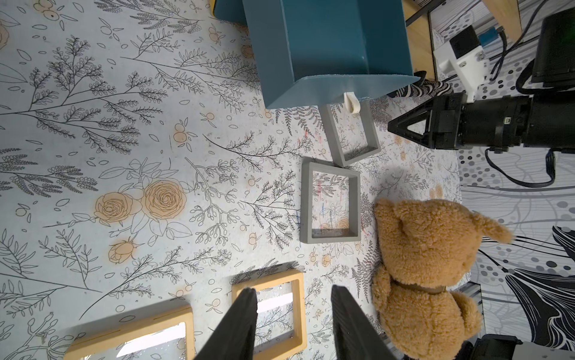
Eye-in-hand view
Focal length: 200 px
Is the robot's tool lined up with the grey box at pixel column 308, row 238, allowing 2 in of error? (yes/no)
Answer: No.
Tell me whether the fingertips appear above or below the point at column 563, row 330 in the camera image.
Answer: Above.
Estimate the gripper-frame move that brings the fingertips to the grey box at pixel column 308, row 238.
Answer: 1.0 in right, then 4.3 in down, then 6.2 in forward.
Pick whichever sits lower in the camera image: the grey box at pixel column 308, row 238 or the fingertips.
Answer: The fingertips.
